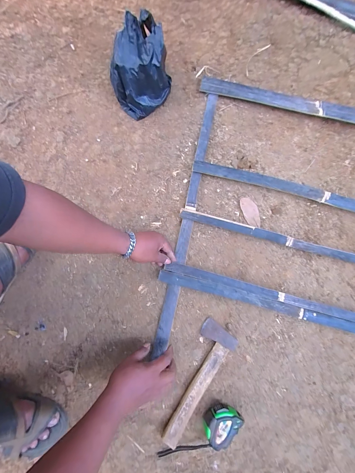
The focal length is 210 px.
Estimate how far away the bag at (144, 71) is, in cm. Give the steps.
Edge pixels: (126, 10), (145, 117)
Real size ≈ 31.1 cm
Size in the image = sqrt((145 - 126)^2 + (117 - 10)^2) = 109 px
Distance from the camera = focal length * real size / size in the image = 210 * 31.1 / 109 = 59.9 cm
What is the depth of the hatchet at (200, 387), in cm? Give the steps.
Edge pixels: (226, 330), (161, 438)
Real size ≈ 30.0 cm
Size in the image = sqrt((226 - 161)^2 + (438 - 330)^2) = 126 px
Distance from the camera = focal length * real size / size in the image = 210 * 30.0 / 126 = 50.0 cm
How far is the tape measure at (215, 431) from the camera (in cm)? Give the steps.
Edge pixels: (160, 457), (223, 402)
Real size ≈ 18.4 cm
Size in the image = sqrt((223 - 160)^2 + (457 - 402)^2) = 84 px
Distance from the camera = focal length * real size / size in the image = 210 * 18.4 / 84 = 46.0 cm
